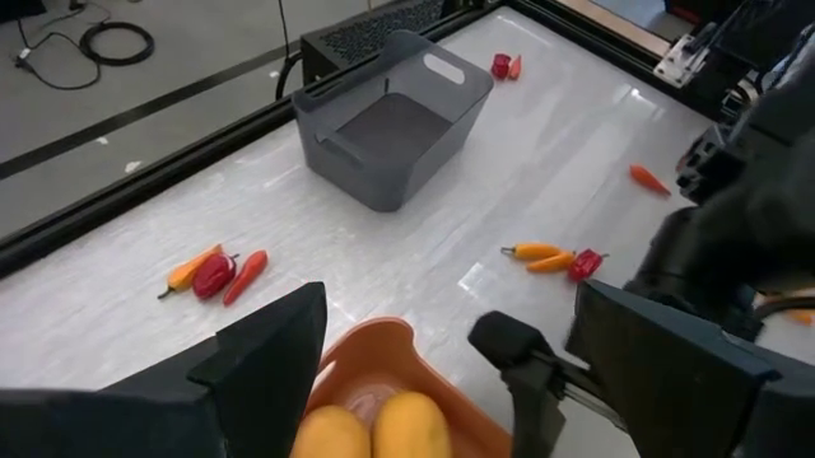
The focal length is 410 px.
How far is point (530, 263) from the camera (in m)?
0.42
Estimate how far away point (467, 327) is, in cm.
36.9
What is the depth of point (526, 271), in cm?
41.4
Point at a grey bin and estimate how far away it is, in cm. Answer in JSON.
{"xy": [386, 125], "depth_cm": 49.8}
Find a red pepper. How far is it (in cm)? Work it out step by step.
Location: (587, 262)
Edge pixels: (576, 281), (594, 250)
Size in pixels = √((594 - 576)² + (281 - 250)²) = 36 px
True size ≈ 3.7 cm
Distance from the camera = focal length × true size / size in pixels = 410 × 3.7 / 36 = 42.1 cm
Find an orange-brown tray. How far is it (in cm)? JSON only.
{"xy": [372, 364], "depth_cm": 31.2}
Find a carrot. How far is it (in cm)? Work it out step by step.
Location: (256, 262)
Edge pixels: (224, 303), (265, 252)
Size in pixels = √((265 - 224)² + (303 - 252)²) = 65 px
True size ≈ 5.3 cm
Distance from the camera = focal length × true size / size in pixels = 410 × 5.3 / 65 = 33.4 cm
